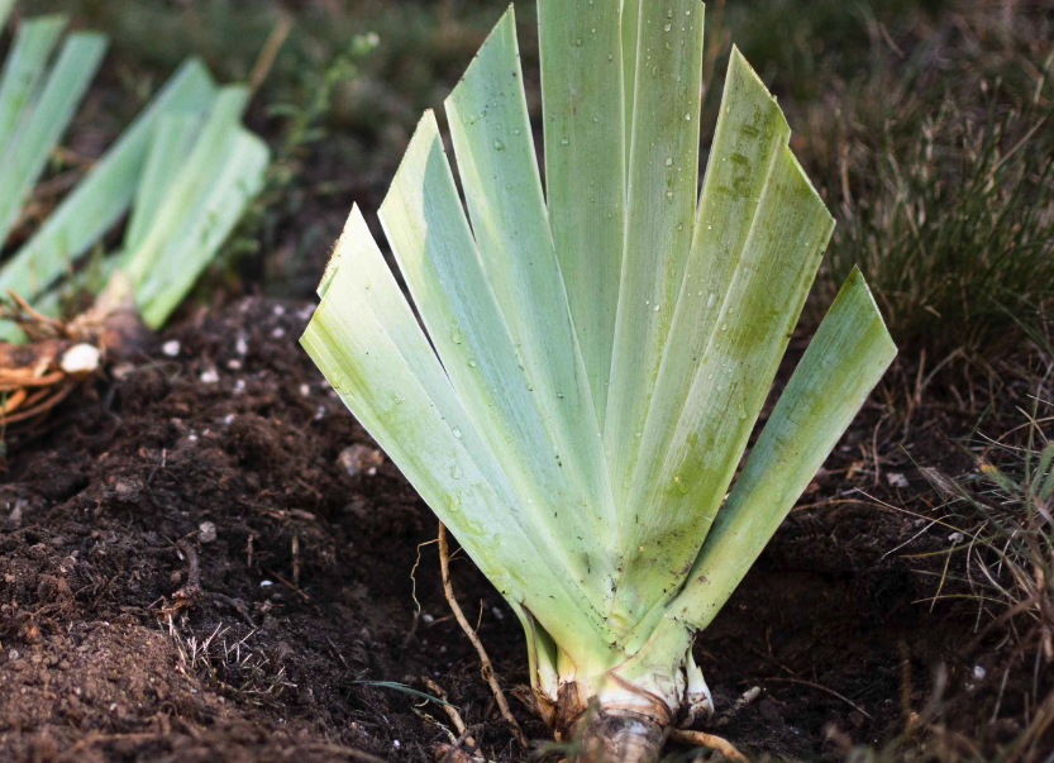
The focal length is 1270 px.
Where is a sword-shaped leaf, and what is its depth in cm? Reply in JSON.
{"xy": [527, 265], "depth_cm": 44.1}
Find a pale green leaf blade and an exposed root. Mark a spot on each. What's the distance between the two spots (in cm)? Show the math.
Pale green leaf blade: at (482, 351), depth ≈ 43.3 cm
Exposed root: at (475, 638), depth ≈ 43.7 cm
Difference in the image plane ≈ 9.9 cm
Depth difference = 43.7 - 43.3 = 0.4 cm
Total distance = sqrt(difference in the image plane^2 + depth difference^2) = sqrt(9.9^2 + 0.4^2) = 9.9 cm
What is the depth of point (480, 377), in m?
0.431
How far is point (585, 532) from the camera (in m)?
0.428
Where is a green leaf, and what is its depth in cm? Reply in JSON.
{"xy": [430, 413], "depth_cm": 42.1}
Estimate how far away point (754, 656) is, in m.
0.472
